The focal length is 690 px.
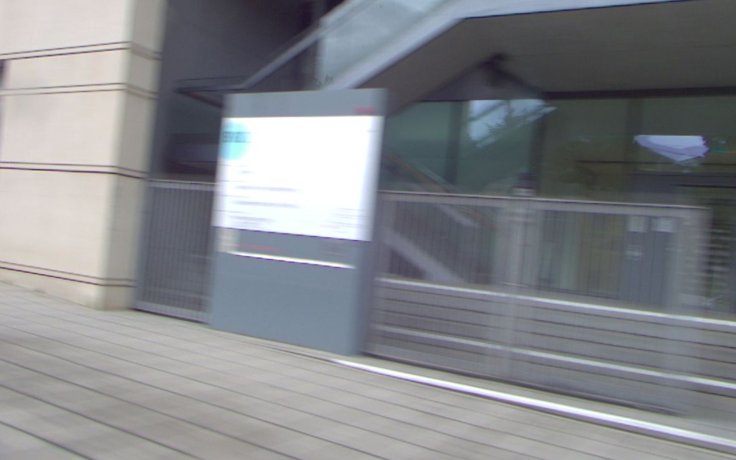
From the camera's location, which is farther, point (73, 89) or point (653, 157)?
point (653, 157)

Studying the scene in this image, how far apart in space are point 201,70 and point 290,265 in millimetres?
6944

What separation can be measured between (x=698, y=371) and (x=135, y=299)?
7955 millimetres

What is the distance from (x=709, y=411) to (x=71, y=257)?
29.0ft

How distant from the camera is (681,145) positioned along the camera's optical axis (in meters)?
13.6

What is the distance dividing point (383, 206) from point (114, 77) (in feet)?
15.7

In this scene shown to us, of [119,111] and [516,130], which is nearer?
[119,111]

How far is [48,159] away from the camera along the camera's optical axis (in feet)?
36.0

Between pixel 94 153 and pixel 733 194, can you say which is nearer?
pixel 94 153

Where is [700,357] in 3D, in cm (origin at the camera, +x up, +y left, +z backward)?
(-157, -424, -889)

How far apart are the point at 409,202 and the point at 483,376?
7.00 ft

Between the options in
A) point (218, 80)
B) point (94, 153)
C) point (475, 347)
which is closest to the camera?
point (475, 347)

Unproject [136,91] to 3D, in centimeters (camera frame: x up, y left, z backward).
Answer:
(202, 351, -1043)

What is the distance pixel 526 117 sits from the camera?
46.7 ft

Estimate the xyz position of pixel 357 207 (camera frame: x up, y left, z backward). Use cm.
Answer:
(26, 14, -843)

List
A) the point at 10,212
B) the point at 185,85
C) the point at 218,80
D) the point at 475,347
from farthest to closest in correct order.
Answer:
the point at 218,80
the point at 185,85
the point at 10,212
the point at 475,347

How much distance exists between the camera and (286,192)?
896cm

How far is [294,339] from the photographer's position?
28.6ft

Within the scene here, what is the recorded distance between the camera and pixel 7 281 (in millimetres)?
11225

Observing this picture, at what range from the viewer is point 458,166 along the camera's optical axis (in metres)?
14.7

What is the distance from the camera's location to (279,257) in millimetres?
8949

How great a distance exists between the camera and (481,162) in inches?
570

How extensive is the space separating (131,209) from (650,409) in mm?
7658
